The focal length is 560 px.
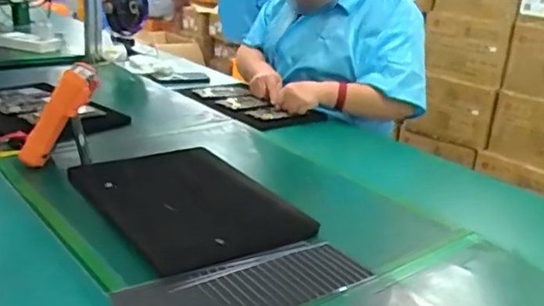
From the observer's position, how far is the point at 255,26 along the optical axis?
1.55m

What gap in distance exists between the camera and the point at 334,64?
1.33 m

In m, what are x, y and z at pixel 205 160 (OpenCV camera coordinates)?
(-0.113, 0.013, 0.956)

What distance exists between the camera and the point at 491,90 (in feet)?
5.01

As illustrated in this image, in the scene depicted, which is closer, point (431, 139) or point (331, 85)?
point (331, 85)

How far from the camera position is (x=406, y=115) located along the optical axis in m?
1.30

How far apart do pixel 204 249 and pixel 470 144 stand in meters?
1.12

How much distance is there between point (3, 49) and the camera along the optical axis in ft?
5.00

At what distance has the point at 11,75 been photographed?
129.0 centimetres

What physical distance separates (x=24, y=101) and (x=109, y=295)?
0.61 m

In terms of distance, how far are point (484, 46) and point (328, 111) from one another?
539 mm

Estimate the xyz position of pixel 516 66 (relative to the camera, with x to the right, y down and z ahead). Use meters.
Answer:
(0.632, -0.224, 1.444)

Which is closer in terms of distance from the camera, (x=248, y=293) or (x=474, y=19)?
(x=248, y=293)

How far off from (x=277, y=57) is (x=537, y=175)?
2.484 ft

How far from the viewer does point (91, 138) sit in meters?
1.03

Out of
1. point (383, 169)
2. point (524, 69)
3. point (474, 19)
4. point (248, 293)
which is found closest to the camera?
point (248, 293)

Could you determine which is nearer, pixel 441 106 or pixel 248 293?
pixel 248 293

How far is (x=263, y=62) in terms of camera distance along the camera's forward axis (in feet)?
4.87

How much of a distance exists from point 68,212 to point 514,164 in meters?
1.22

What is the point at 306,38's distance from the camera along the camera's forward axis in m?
1.34

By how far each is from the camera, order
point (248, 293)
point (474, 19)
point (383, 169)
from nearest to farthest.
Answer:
point (248, 293)
point (383, 169)
point (474, 19)

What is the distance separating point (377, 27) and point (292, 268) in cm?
73.2

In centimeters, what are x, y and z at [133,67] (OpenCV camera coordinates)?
(-38.8, -23.9, 156.1)
